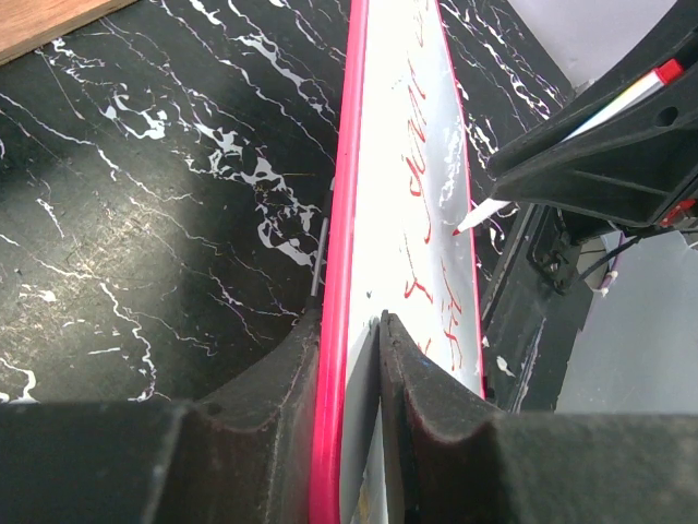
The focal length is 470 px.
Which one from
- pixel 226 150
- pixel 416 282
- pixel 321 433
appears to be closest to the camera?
pixel 321 433

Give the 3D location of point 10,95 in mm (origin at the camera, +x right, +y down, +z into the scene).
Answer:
(-208, -102, 291)

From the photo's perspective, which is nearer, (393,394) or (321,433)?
(393,394)

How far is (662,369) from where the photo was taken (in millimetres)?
633

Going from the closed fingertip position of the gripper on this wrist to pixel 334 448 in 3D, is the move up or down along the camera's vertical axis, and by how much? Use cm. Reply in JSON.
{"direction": "down", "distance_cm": 2.1}

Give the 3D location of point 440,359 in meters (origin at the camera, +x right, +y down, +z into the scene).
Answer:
(0.044, 0.048, 0.228)

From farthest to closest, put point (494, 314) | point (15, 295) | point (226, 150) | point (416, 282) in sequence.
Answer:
1. point (494, 314)
2. point (226, 150)
3. point (15, 295)
4. point (416, 282)

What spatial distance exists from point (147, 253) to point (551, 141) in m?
0.250

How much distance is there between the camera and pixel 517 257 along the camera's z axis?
1.687 feet

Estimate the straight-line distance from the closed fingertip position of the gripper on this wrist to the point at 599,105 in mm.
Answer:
160

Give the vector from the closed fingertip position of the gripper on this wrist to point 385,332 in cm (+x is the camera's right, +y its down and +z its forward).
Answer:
(0.9, -0.1, -2.8)

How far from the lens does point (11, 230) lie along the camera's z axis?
0.273 meters

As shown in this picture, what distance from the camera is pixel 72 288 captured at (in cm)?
28.2

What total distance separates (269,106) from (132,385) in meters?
0.238

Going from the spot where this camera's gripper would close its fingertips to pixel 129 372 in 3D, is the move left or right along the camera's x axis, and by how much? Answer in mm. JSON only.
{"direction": "left", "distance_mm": 134}

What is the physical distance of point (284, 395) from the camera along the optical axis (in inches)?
3.21

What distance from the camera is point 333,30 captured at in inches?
17.82

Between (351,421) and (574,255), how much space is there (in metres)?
0.532

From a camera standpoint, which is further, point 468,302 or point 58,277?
point 468,302

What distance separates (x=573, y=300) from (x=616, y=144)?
0.398 meters

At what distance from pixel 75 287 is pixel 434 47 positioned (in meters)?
0.276

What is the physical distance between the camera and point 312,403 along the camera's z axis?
84 mm

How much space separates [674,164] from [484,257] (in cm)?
28.5

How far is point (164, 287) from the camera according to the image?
0.310 meters

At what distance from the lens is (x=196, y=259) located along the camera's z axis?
1.070ft

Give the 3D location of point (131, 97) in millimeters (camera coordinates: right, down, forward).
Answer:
(-152, -115, 331)
